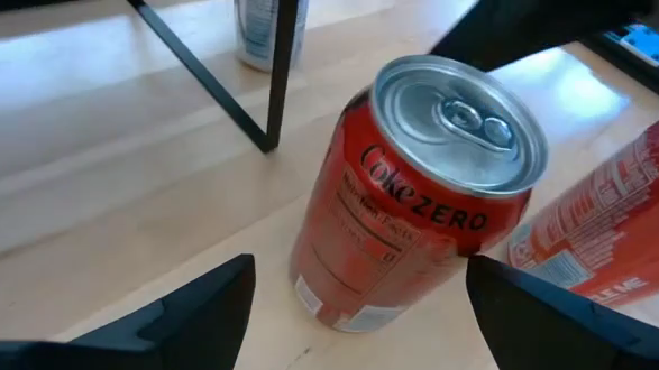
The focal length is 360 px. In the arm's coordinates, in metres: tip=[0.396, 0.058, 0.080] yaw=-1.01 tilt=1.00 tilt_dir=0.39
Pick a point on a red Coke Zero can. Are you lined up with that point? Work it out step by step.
Red Coke Zero can: pixel (414, 192)
Where the gripper would land if it went straight down: (360, 268)
Error right in the picture ~ 0.004 m
Error up in the picture ~ 0.007 m
Picture right, in the arm's axes = (cos(yaw), sin(yaw)) = (cos(-1.01), sin(-1.01)) = (0.532, -0.847)
Picture up, in the arm's axes = (-sin(yaw), cos(yaw)) = (0.847, 0.532)
Move = error right * picture right + error up * picture up = 0.004 * (0.532, -0.847) + 0.007 * (0.847, 0.532) = (0.008, 0.000) m
Goal = tip + move = (0.396, 0.058) + (0.008, 0.000) = (0.404, 0.058) m
Distance to move = sqrt(0.008**2 + 0.000**2) = 0.008 m
Lined up (within 0.02 m)? 0.008 < 0.02, so yes
